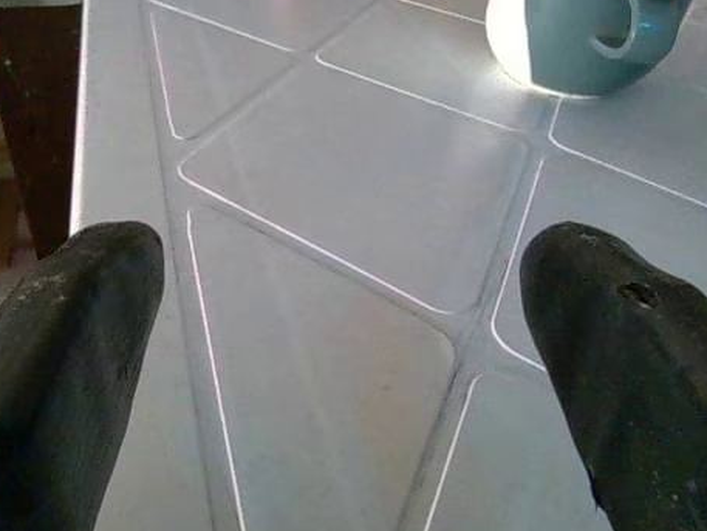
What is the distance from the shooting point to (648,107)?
0.881 feet

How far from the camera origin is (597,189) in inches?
8.46

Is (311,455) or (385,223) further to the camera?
(385,223)

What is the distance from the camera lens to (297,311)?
15.4cm

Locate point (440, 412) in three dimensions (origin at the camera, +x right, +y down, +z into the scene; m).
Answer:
(0.018, 0.031, 0.137)

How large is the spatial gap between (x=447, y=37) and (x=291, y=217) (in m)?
0.168

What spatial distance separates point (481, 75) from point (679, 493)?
0.767 ft

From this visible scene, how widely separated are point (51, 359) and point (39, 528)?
0.056ft

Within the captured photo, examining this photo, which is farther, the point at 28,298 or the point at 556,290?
the point at 556,290

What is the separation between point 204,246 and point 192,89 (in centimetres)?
9.4

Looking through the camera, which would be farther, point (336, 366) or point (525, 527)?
point (336, 366)

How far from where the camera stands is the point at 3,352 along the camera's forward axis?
0.061 m

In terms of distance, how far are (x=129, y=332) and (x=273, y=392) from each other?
55 mm

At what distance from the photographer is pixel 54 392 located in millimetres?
61

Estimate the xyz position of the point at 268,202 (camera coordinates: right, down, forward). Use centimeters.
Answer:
(-2.6, -1.9, 18.6)

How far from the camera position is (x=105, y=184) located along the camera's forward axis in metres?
0.183

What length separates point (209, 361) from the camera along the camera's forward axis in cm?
13.8

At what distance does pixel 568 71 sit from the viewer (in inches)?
9.79

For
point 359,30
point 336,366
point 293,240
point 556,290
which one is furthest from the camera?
point 359,30

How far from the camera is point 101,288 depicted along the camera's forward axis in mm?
74

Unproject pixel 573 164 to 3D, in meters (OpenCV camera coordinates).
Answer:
(0.077, -0.036, 0.225)

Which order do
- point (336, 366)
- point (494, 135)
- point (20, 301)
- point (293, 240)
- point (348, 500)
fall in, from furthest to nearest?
point (494, 135)
point (293, 240)
point (336, 366)
point (348, 500)
point (20, 301)
